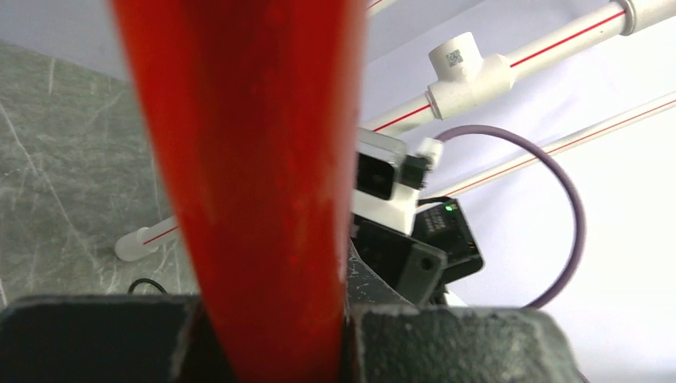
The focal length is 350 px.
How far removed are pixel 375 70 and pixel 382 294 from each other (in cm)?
87.3

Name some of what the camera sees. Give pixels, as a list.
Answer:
- glossy red cable [255,159]

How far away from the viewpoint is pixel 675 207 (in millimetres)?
718

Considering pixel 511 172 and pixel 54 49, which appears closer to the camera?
pixel 54 49

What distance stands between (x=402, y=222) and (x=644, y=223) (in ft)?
2.62

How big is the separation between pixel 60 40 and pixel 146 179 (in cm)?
21.0

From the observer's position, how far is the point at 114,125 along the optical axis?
0.52 metres

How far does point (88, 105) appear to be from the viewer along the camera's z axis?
487 mm

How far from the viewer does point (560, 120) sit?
765 mm

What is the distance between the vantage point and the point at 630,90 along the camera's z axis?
0.73 meters

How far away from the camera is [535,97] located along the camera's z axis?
780 millimetres

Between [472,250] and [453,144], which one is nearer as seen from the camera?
[472,250]

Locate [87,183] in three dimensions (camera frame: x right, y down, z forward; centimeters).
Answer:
(-32.1, -1.3, 43.7)

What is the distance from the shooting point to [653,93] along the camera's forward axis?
71.5cm

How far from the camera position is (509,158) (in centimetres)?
79.0

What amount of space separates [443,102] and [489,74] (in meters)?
0.04

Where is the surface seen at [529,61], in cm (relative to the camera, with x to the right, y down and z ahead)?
(15.6, -10.7, 27.6)

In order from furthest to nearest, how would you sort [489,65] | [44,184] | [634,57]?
[634,57]
[44,184]
[489,65]
